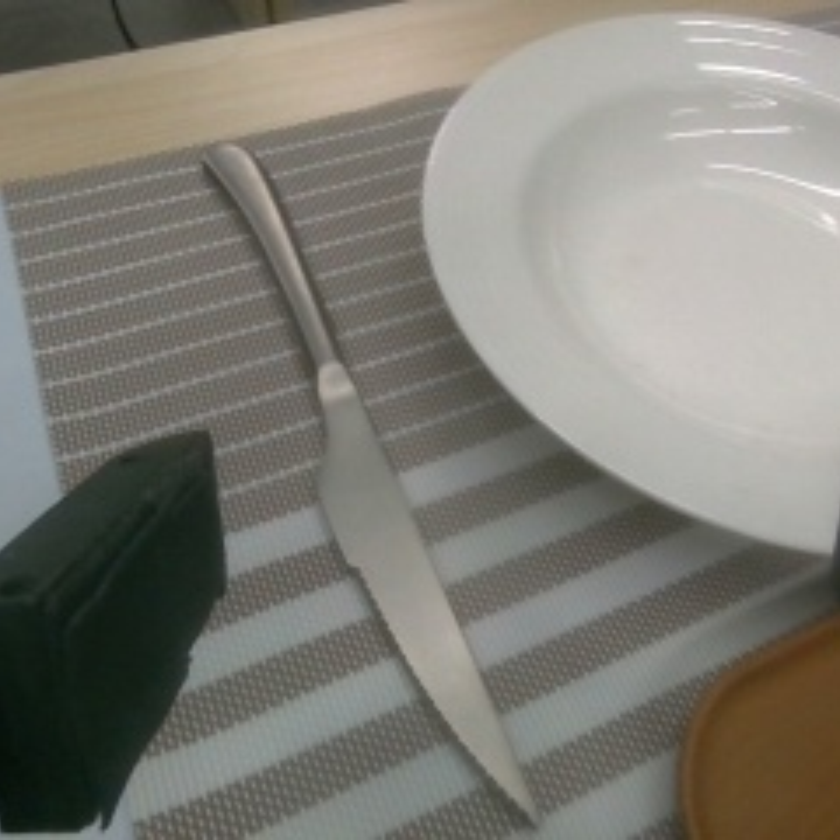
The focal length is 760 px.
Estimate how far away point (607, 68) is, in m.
0.259
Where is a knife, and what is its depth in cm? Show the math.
Pixel: (390, 526)
Opposite edges: (322, 506), (393, 476)
Span in pixels = √((393 − 322)² + (506 − 476)²) = 77 px
Real span ≈ 2.0 cm
Depth = focal length × real span / span in pixels = 760 × 2.0 / 77 = 19.7 cm
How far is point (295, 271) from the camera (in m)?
0.235
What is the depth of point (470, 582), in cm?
19.2
